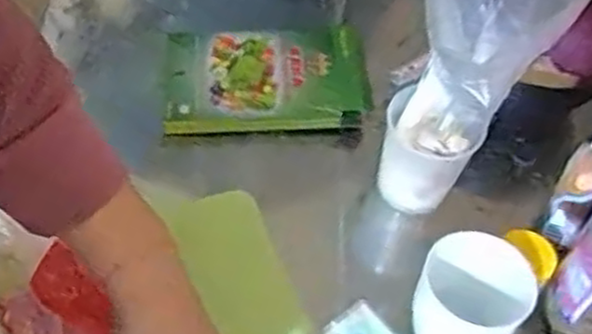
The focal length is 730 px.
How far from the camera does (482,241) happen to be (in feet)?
1.84

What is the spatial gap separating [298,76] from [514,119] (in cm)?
20.2

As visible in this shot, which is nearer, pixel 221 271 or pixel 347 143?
pixel 221 271

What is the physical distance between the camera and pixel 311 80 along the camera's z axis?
71.4 centimetres

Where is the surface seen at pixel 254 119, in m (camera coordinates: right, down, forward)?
(-0.040, -0.045, 0.699)

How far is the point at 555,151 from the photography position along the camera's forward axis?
2.290ft

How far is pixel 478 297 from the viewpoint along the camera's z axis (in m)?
0.58

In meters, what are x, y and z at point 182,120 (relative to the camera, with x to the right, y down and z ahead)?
(-0.109, -0.044, 0.690)

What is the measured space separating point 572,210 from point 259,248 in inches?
10.14

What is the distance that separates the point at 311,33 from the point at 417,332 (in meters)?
0.32

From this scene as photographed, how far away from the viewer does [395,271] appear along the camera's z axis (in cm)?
72.4

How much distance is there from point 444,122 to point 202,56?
265 millimetres

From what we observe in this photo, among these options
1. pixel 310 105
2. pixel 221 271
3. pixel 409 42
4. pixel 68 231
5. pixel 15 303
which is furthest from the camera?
pixel 409 42

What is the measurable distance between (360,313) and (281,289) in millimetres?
76

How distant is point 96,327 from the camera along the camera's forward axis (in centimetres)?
50.7

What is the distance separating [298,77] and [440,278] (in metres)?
0.25

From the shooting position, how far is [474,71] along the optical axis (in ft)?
1.51

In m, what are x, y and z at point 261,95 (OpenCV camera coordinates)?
(-0.034, -0.069, 0.702)

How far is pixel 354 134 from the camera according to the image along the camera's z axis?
0.71 meters

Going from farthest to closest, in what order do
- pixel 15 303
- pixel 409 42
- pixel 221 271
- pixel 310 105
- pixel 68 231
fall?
pixel 409 42
pixel 310 105
pixel 221 271
pixel 15 303
pixel 68 231

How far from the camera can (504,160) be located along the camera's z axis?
28.43 inches

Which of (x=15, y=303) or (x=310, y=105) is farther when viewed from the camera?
(x=310, y=105)

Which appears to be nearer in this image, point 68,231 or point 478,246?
point 68,231
